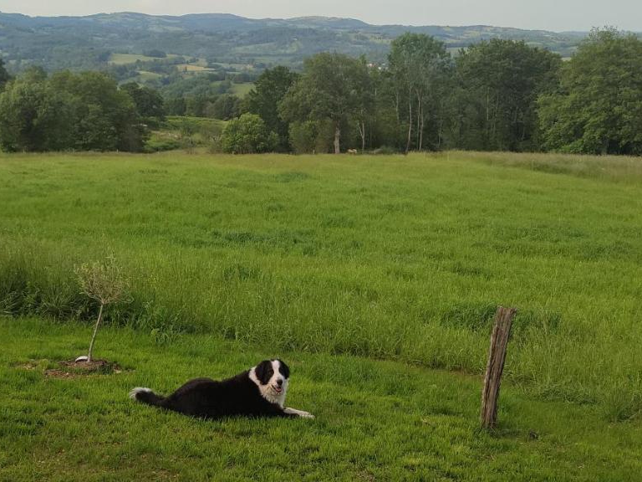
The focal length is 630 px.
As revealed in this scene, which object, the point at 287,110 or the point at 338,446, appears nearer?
the point at 338,446

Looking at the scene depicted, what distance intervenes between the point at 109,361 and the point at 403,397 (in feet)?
12.9

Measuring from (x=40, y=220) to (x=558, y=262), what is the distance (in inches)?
620

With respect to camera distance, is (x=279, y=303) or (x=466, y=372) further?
(x=279, y=303)

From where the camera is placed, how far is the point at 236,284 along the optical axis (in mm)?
12363

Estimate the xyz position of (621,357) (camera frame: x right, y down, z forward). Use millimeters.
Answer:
(4432, 1737, 9899)

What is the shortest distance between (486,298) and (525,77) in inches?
2781

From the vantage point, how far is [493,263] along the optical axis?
665 inches

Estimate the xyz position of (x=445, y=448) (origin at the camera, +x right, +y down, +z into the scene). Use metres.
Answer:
(1.25, 2.12, 6.58)

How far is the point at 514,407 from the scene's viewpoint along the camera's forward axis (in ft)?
26.1

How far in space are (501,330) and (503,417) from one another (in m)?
1.53

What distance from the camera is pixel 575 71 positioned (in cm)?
6562

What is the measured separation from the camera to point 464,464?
634cm

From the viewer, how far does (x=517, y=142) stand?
76917mm

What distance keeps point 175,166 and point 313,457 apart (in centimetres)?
3273

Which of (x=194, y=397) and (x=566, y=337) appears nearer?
(x=194, y=397)

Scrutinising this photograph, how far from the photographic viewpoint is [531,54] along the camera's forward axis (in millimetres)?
78144

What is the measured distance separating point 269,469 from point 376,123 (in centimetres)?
7070

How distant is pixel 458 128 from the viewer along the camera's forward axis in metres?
75.5

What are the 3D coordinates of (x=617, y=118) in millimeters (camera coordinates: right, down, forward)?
(27546, -11499, 62352)

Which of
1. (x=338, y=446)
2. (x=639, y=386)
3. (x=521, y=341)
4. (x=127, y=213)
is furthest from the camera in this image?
(x=127, y=213)

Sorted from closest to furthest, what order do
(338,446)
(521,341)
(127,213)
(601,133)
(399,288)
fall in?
(338,446)
(521,341)
(399,288)
(127,213)
(601,133)

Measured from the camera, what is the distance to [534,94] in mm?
76491
